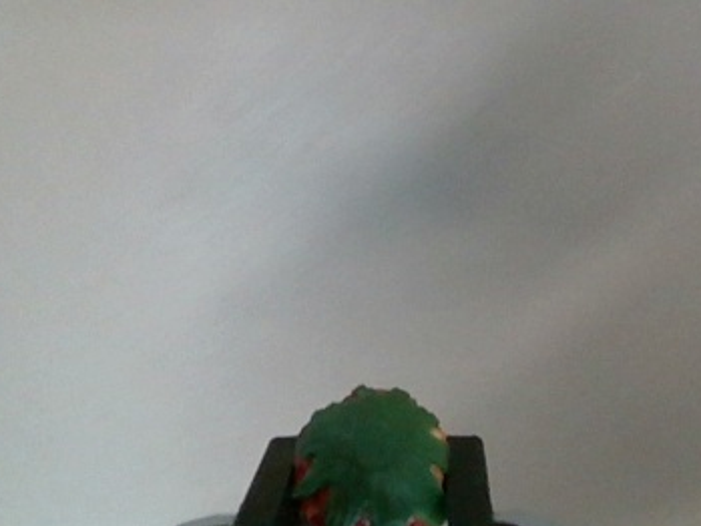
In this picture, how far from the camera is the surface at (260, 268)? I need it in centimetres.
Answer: Approximately 39.3 centimetres.
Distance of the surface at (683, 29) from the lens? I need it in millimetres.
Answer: Approximately 269 millimetres.
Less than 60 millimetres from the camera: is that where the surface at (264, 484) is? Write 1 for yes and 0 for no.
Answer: 0
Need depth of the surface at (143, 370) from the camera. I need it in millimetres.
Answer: Approximately 459 millimetres.
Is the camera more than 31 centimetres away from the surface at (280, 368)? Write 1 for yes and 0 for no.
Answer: 1
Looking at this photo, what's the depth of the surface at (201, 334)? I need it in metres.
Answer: Approximately 0.431 metres.
